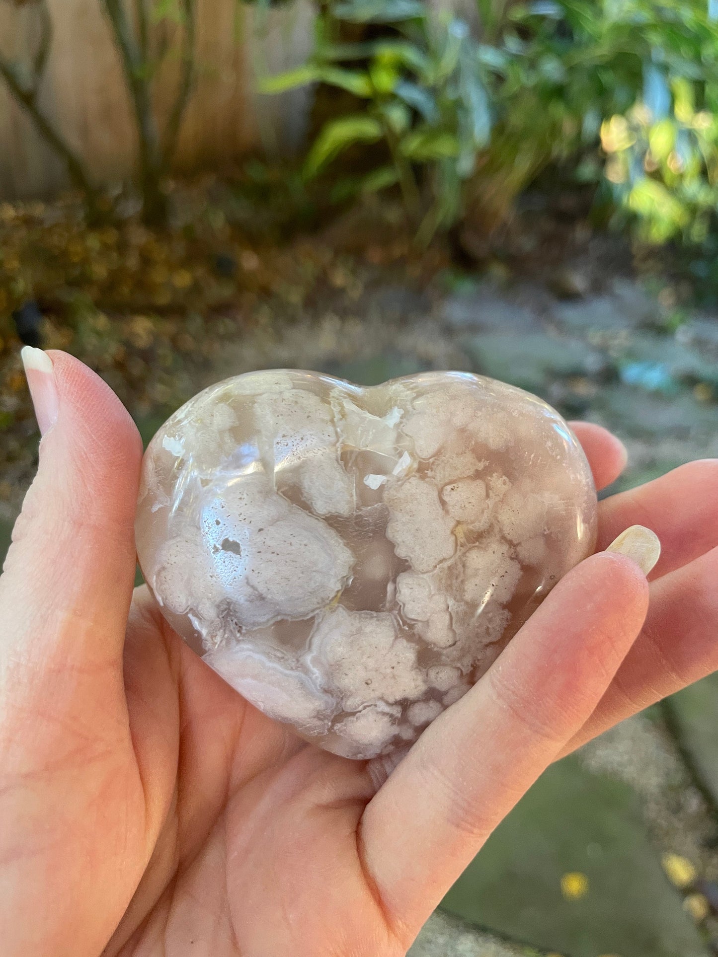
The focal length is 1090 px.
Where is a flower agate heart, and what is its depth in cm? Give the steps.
Position in the image: (359, 540)
Opposite edges: (144, 566), (593, 509)
Span in the image = sqrt((593 - 144)**2 + (566 - 509)**2) = 453 px
Real span ~ 6.8 cm
Distance = focal length * real span / span in the image = 1090 * 6.8 / 453 = 16.4 cm
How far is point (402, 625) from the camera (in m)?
0.16
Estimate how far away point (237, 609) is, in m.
0.16
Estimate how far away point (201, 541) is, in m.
0.16
